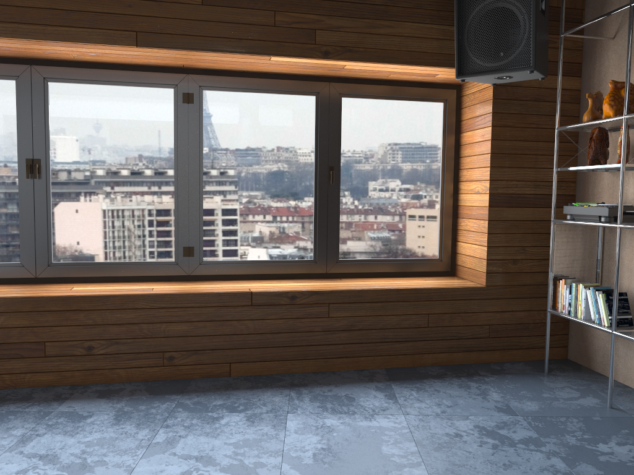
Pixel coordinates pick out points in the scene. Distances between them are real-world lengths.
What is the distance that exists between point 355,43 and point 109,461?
8.66ft

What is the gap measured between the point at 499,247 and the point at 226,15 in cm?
228

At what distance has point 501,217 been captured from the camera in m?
3.69

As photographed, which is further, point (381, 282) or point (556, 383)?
point (381, 282)

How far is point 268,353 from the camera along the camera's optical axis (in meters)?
3.43

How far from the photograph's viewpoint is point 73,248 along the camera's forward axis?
3588 millimetres

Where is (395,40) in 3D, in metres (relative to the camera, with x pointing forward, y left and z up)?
(3.44, -0.49, 1.23)

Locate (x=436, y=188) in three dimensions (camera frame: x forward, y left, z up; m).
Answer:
(4.08, -0.89, 0.36)

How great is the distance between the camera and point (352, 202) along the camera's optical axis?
3.95 m

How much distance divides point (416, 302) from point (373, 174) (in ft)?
3.22

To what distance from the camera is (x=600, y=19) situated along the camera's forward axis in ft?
9.96

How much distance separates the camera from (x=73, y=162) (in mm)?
3549

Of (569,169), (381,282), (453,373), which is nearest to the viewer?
(569,169)

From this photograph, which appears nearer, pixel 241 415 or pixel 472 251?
pixel 241 415

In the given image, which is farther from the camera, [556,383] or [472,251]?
[472,251]

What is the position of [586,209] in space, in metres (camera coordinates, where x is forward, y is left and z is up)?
(3.15, -1.55, 0.15)

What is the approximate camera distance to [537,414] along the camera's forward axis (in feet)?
9.43

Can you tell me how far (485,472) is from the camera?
226 cm

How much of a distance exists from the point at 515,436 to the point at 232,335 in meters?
1.69

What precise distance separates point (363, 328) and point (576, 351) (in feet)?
5.00

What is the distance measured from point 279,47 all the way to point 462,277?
81.2 inches

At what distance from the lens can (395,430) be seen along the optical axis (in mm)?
2652

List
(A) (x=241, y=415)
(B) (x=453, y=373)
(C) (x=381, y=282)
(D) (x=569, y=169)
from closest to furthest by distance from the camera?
(A) (x=241, y=415), (D) (x=569, y=169), (B) (x=453, y=373), (C) (x=381, y=282)
